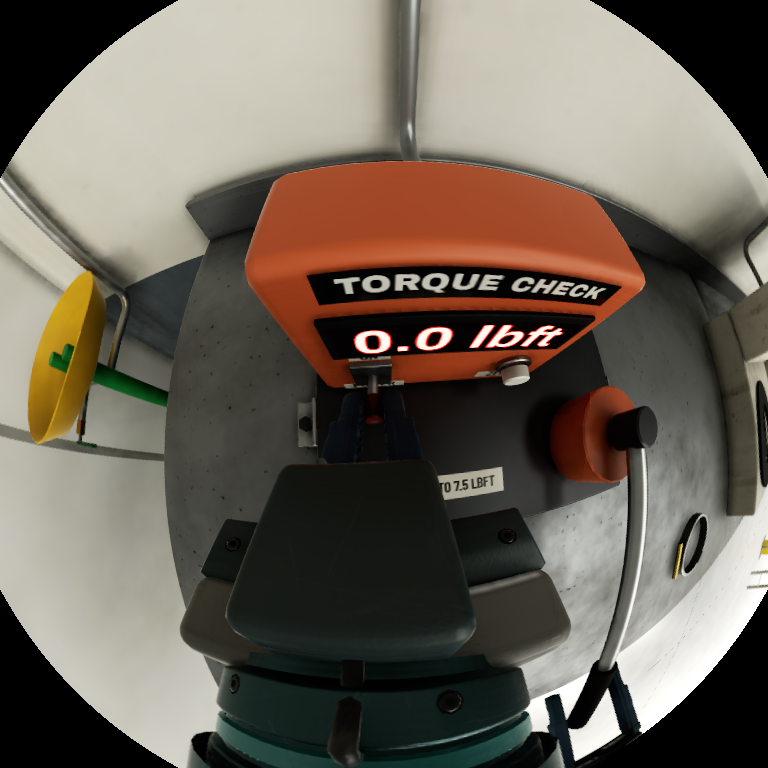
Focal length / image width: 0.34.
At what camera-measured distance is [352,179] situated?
83mm

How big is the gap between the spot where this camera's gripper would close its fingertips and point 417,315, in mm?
79

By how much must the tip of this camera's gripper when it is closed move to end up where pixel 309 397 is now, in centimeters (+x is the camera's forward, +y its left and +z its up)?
(6.6, 6.2, 0.0)

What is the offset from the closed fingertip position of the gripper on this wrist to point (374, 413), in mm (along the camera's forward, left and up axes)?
(-16, -1, -5)

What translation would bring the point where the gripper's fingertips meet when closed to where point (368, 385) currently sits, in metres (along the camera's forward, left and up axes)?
(-0.002, 0.003, 0.011)

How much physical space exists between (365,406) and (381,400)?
1.0 centimetres

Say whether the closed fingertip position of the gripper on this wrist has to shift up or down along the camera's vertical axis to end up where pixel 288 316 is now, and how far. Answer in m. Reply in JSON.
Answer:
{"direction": "up", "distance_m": 0.039}

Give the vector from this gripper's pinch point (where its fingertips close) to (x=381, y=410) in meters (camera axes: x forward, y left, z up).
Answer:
(-0.013, -0.005, -0.004)

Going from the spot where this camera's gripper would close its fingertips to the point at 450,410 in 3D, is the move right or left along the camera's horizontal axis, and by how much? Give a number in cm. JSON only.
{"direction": "right", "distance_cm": 6.1}

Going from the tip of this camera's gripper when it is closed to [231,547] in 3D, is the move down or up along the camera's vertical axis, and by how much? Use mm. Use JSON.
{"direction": "down", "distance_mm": 29}

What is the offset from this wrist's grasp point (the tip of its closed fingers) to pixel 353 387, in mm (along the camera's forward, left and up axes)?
(39, 18, 9)

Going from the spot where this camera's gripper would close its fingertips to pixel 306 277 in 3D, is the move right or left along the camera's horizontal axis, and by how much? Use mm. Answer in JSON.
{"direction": "left", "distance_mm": 18}

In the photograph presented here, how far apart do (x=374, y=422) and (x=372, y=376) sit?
3.0 centimetres

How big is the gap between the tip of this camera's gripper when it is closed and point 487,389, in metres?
0.105

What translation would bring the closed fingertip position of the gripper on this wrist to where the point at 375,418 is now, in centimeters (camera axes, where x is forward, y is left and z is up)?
(-1.5, -0.2, -0.8)

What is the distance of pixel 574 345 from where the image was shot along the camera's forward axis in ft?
0.733

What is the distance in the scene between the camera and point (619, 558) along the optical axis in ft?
0.566

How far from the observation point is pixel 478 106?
0.522ft

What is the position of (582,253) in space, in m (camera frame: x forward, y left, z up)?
(0.073, -0.077, 0.051)
